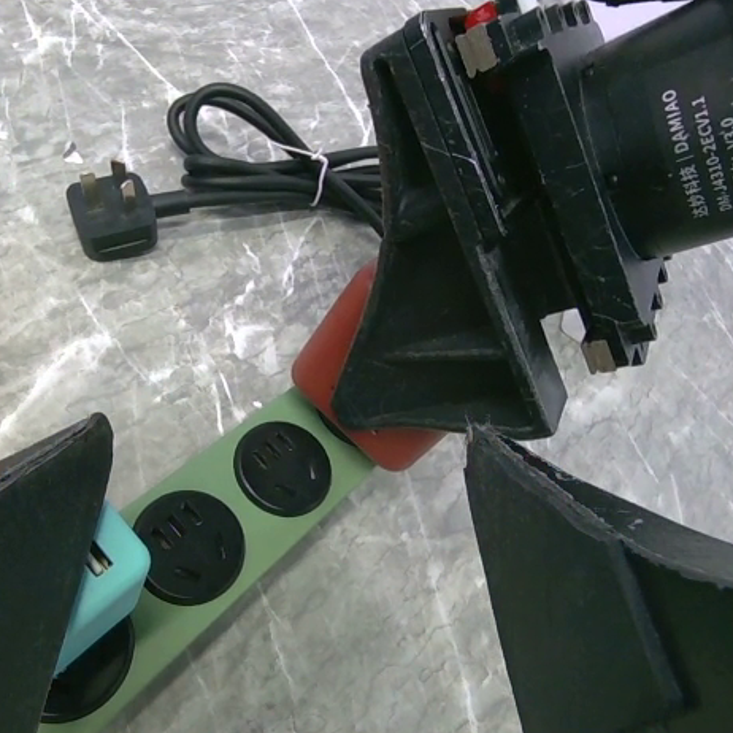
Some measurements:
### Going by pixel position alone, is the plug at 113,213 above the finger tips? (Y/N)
Y

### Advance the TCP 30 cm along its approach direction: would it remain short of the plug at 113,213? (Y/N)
N

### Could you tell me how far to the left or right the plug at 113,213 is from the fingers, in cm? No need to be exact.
8 cm to the left

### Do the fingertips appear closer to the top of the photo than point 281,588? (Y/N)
Y

